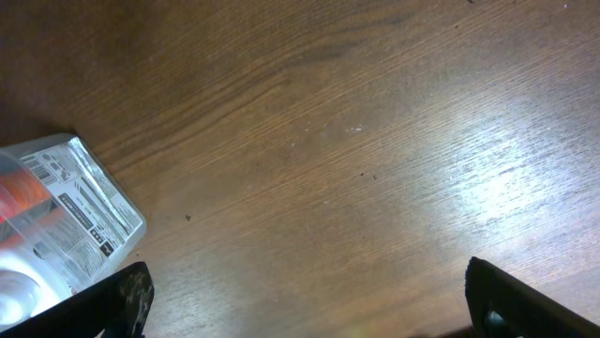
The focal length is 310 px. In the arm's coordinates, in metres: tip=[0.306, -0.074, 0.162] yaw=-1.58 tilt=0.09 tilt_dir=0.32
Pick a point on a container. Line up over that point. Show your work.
Container: at (73, 222)
Going straight down, the gripper lands at: (304, 141)
Error right in the picture ≈ -0.162 m
Error up in the picture ≈ -0.043 m
Picture right, in the arm's axes = (cos(yaw), sin(yaw)) = (cos(-1.58), sin(-1.58)) = (-0.009, -1.000)
Picture up, in the arm's axes = (-sin(yaw), cos(yaw)) = (1.000, -0.009)
Move = error right × picture right + error up × picture up = -0.162 × (-0.009, -1.000) + (-0.043) × (1.000, -0.009) = (-0.042, 0.162) m
Target = tip + move = (0.306, -0.074) + (-0.042, 0.162) = (0.264, 0.088) m
Length of the move = √((-0.042)² + 0.162²) = 0.167 m
Already lined up (within 0.02 m)? 0.167 ≥ 0.02, so no
